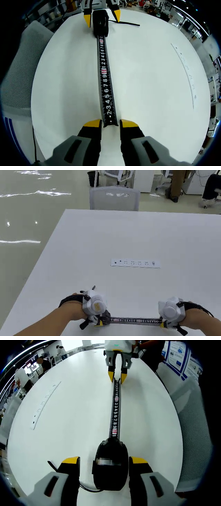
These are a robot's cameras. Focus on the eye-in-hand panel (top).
1. What's the distance to the blade at (105, 79) from the camera position, in centimetres? Leave out the unit.
13.2
2. What's the distance to point (50, 87) from the camera position, in centimetres? Leave out the unit.
14.2
3. What's the distance to point (95, 36) from the camera position, in centimetres? Leave out the unit.
19.1
